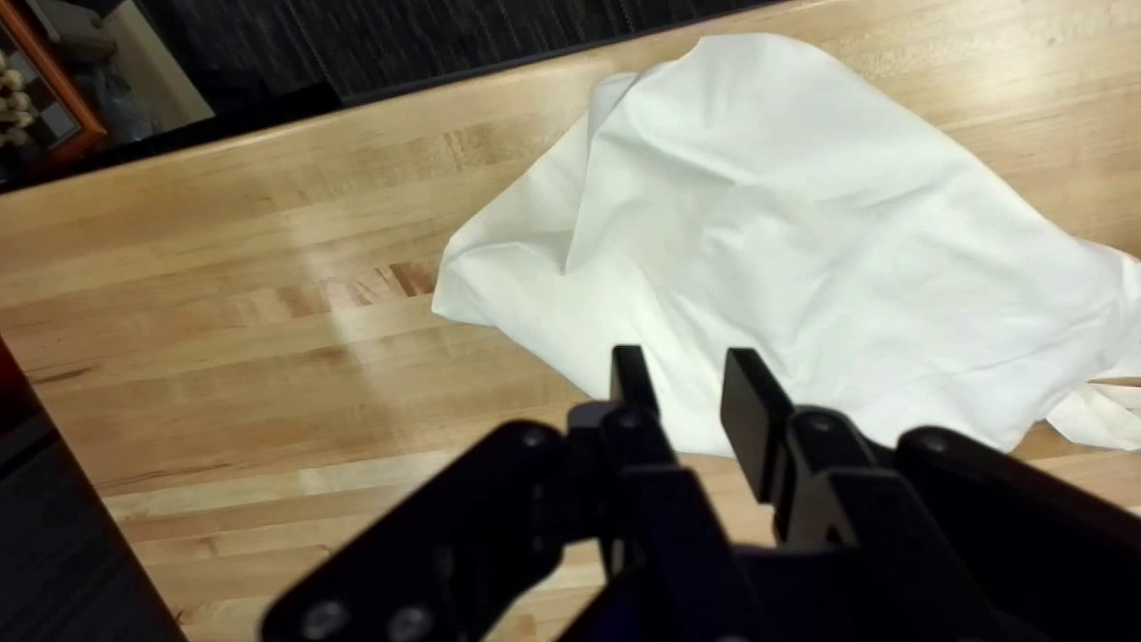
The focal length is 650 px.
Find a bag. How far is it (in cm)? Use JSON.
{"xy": [802, 224], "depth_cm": 29.7}
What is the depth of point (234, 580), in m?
0.608
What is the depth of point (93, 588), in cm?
84.1
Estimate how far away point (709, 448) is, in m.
0.389
